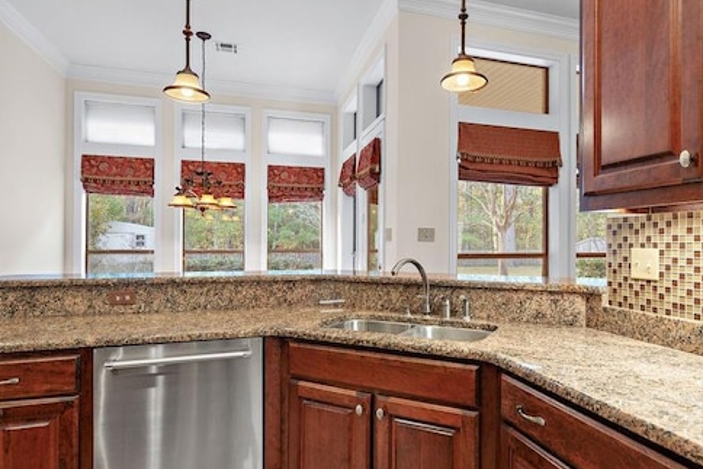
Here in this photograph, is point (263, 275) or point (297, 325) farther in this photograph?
point (263, 275)

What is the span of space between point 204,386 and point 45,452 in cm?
57

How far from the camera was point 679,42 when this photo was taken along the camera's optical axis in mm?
1126

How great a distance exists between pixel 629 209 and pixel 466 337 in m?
0.93

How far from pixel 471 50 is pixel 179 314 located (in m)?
3.40

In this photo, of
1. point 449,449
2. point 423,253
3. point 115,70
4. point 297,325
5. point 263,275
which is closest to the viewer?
point 449,449

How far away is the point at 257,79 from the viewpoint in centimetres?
624

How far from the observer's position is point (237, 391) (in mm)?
1979

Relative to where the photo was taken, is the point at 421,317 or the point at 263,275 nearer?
the point at 421,317

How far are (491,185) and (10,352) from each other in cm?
378

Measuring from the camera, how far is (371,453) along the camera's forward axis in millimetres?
1758

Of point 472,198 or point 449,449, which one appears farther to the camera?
point 472,198

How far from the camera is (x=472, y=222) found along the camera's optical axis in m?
4.31

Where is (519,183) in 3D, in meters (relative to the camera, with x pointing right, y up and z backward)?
(1.59, 0.47, -4.30)

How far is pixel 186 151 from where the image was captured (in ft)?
20.8

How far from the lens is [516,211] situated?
4463 millimetres

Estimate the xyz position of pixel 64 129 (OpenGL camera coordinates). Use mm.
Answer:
(-3424, 1241, -5969)

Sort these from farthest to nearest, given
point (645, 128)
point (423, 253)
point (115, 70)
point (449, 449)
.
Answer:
point (115, 70) > point (423, 253) > point (449, 449) > point (645, 128)

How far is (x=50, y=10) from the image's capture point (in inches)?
181

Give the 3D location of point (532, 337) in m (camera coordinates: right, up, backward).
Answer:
(0.70, -0.40, -1.72)

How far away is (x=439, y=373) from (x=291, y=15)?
3856 mm

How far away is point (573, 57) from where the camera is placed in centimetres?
439

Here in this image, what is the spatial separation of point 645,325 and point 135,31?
519 cm
